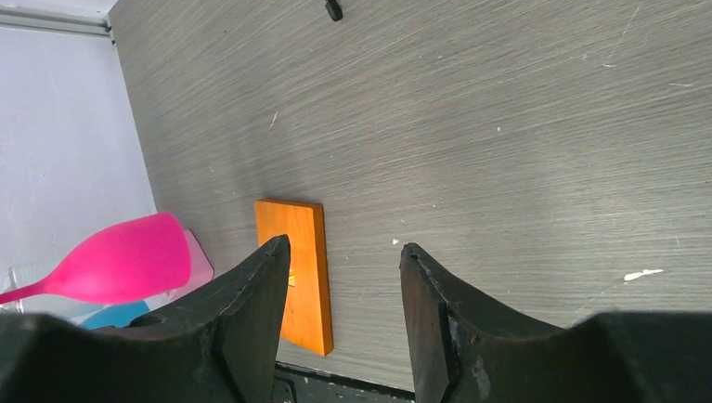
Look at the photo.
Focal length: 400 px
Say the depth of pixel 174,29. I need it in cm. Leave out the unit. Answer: 66.6
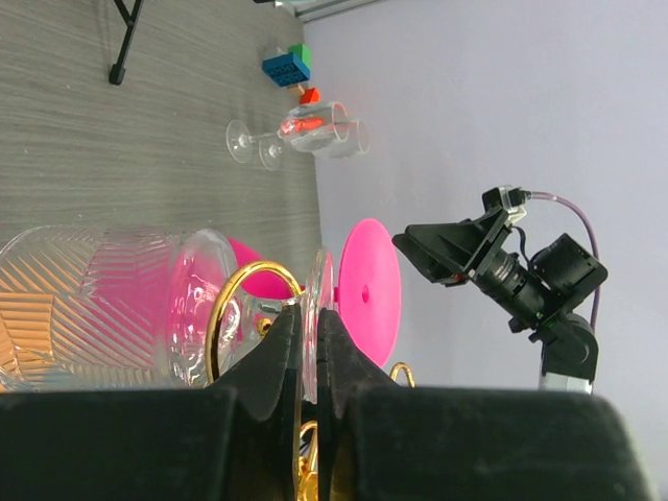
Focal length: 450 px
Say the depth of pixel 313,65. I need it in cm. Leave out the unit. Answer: 98.7
